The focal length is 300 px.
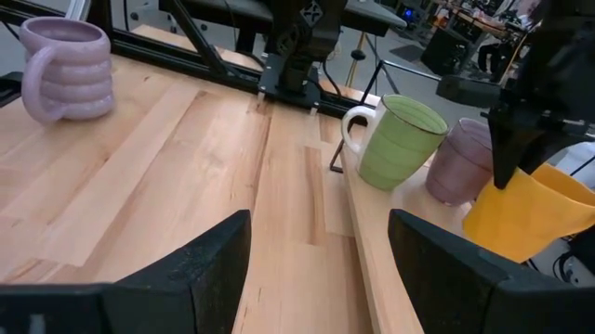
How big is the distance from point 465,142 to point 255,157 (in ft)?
0.932

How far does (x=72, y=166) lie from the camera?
342mm

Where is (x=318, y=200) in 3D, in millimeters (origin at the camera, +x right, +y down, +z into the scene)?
(32, 45, 423)

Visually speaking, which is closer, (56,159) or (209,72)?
(56,159)

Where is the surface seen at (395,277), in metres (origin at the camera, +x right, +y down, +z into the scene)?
(0.102, 0.111, 0.304)

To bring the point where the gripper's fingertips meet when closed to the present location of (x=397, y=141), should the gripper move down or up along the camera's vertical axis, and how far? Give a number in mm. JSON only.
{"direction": "up", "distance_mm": 50}

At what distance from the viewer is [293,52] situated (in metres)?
0.542

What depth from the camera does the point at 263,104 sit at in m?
0.584

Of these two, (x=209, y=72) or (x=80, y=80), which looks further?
(x=209, y=72)

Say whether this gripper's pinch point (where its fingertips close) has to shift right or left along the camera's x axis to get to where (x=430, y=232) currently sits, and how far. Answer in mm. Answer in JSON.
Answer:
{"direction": "right", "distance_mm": 28}

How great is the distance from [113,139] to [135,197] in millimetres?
108

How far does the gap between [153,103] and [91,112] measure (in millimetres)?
100

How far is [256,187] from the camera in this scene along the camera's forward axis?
407 mm

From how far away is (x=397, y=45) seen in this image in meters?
4.918

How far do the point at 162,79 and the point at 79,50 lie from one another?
198mm

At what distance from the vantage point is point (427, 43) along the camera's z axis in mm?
4978

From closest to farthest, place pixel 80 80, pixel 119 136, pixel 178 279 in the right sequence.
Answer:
pixel 178 279 → pixel 80 80 → pixel 119 136

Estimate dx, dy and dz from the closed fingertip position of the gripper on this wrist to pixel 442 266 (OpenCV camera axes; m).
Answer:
(0.026, 0.006, -0.035)

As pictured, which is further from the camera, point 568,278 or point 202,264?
point 568,278

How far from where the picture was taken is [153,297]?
0.045 m

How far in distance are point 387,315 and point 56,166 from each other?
38.4 centimetres

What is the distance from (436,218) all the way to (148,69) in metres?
0.547

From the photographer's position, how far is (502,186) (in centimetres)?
30.3

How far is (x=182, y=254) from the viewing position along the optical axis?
0.070 metres

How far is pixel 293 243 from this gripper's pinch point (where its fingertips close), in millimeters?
256

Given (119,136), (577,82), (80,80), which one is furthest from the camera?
(119,136)

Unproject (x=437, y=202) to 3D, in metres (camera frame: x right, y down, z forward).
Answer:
(0.198, 0.047, 0.416)
